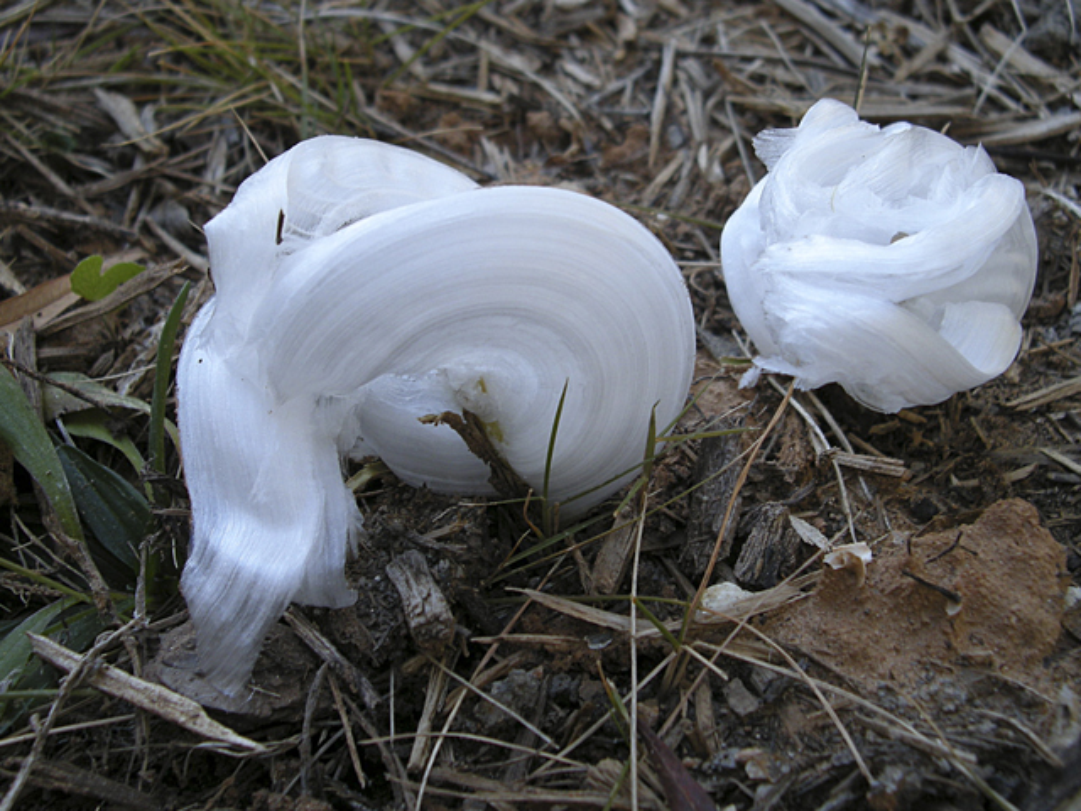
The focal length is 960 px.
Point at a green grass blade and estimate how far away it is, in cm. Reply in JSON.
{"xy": [164, 381], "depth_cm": 17.5}
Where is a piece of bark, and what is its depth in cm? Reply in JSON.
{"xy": [711, 500], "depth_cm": 17.7}
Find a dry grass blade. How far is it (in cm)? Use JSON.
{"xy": [147, 696], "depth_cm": 15.0}
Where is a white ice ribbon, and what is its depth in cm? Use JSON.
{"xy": [402, 350], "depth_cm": 14.9}
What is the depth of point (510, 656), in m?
0.16
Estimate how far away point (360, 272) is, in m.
0.14
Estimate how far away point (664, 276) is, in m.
0.15
